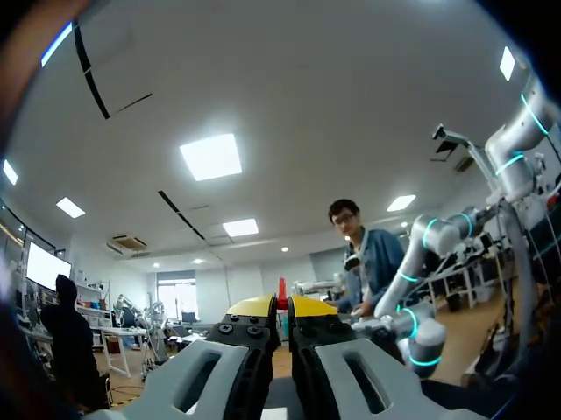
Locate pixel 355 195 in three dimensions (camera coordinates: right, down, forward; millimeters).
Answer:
(1320, -393, 3289)

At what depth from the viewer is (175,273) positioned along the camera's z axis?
16.332 ft

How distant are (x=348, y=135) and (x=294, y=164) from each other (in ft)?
2.550

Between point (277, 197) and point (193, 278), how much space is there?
405.9 cm

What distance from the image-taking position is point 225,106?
1.363 meters

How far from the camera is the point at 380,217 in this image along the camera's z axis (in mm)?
4649

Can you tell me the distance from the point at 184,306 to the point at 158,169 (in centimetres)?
465.2

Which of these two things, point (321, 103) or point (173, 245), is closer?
point (321, 103)

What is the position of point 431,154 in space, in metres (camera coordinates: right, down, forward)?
(2.742, -1.163, 2.519)

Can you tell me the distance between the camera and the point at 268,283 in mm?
4954

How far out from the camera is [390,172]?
283.5 cm

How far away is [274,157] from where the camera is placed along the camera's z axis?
2.104 metres

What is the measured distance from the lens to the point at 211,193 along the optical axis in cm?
240.2

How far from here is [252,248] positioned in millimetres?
4280

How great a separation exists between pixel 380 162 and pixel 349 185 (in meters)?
0.685

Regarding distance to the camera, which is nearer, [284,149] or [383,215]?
[284,149]

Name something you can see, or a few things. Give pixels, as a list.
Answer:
- thin red strip [282, 290]

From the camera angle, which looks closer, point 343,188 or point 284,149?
point 284,149
